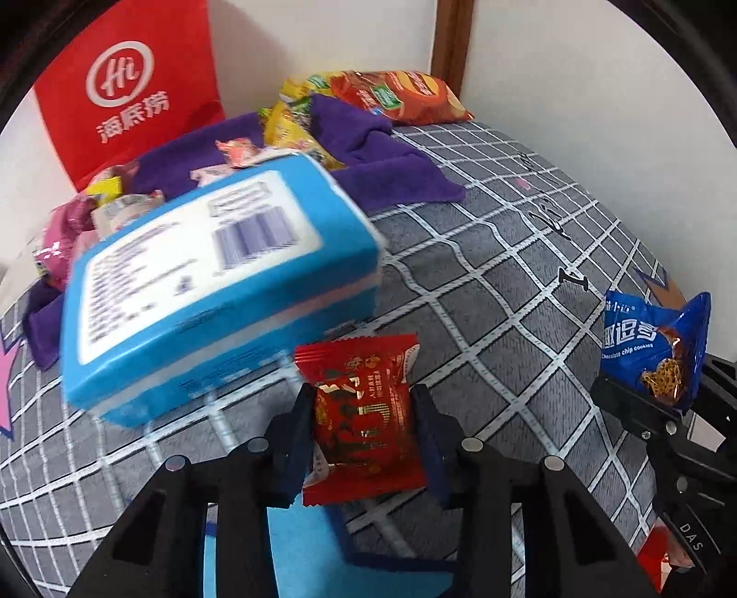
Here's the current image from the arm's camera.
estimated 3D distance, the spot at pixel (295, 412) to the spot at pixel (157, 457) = 85 millimeters
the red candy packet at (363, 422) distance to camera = 99 millimeters
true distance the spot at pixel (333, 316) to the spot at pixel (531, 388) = 109 millimeters
